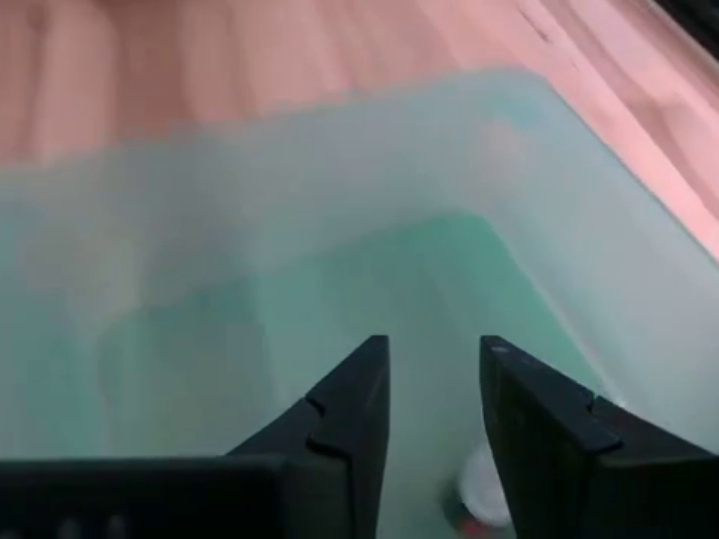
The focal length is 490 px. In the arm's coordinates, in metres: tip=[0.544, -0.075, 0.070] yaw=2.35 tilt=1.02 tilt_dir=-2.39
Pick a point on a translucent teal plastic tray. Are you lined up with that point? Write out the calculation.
Translucent teal plastic tray: at (170, 271)
Going straight down, the gripper lands at: (412, 452)
Offset right in the image ~ -0.096 m
Offset up in the image ~ 0.065 m
Image right, in the arm's axes = (cos(yaw), sin(yaw)) = (cos(2.35), sin(2.35)) = (-0.703, 0.711)
Image up, in the arm's axes = (-sin(yaw), cos(yaw)) = (-0.711, -0.703)
Move = offset right * image right + offset up * image up = -0.096 * (-0.703, 0.711) + 0.065 * (-0.711, -0.703) = (0.021, -0.114) m
New position = tip + move = (0.544, -0.075) + (0.021, -0.114) = (0.565, -0.189) m
Length of the move = sqrt(0.021**2 + (-0.114)**2) = 0.116 m
Lined up (within 0.02 m)? 0.116 >= 0.02, so no
